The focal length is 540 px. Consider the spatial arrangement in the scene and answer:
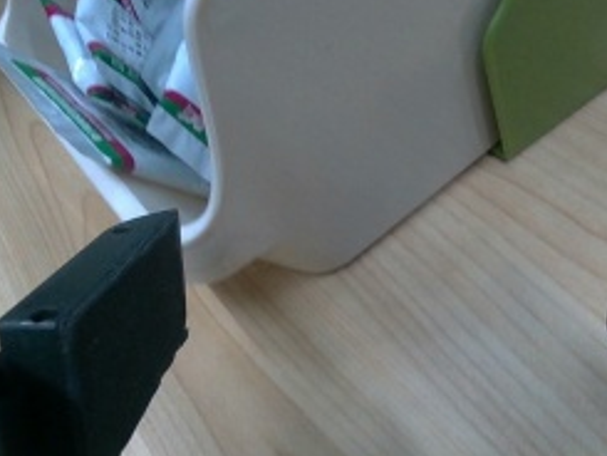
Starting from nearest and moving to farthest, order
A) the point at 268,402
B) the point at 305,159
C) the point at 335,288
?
the point at 305,159 < the point at 268,402 < the point at 335,288

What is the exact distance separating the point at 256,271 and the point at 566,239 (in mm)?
108

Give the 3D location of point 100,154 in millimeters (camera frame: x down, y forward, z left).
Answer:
(-18, 133, 49)

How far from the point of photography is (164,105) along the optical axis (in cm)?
14.7

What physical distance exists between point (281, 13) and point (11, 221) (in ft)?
0.525

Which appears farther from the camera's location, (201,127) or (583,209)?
(583,209)

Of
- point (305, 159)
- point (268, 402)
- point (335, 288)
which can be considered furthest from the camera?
point (335, 288)

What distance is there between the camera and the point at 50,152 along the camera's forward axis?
236 millimetres

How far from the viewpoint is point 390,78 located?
134mm

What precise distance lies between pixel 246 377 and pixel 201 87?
3.73 inches

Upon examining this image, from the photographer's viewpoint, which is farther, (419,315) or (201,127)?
(419,315)

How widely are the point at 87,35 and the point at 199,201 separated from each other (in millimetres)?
59

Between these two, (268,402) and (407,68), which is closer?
(407,68)

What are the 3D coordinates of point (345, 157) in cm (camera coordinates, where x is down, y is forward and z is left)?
(-1.9, 14.3, -1.1)

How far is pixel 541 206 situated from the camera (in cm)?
19.1

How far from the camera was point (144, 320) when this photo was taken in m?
0.079

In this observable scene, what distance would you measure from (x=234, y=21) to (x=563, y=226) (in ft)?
0.470

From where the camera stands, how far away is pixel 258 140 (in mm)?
116

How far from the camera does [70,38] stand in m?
0.163

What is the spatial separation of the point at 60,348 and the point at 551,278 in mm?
154

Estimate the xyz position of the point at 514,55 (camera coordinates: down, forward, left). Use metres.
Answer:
(-0.052, 0.157, -0.064)

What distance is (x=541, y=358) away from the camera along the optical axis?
156 mm

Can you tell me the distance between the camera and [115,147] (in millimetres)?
137
